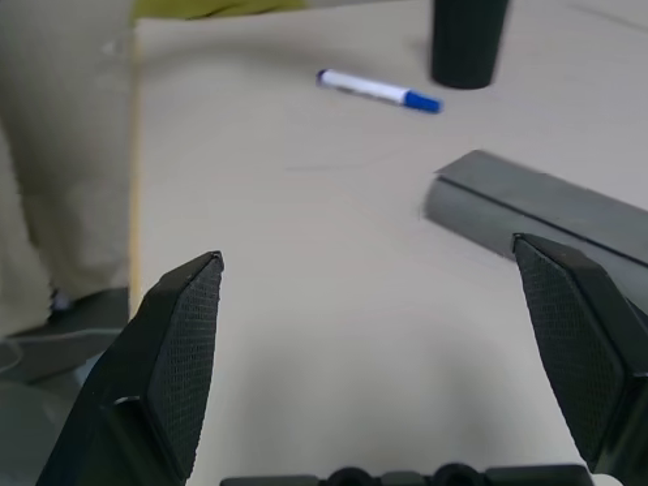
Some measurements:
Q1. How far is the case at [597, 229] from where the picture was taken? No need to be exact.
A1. 0.24 metres

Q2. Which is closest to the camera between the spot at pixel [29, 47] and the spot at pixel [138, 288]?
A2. The spot at pixel [138, 288]

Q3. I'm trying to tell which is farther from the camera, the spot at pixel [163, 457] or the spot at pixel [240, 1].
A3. The spot at pixel [240, 1]

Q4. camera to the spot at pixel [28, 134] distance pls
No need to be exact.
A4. 1.04 metres

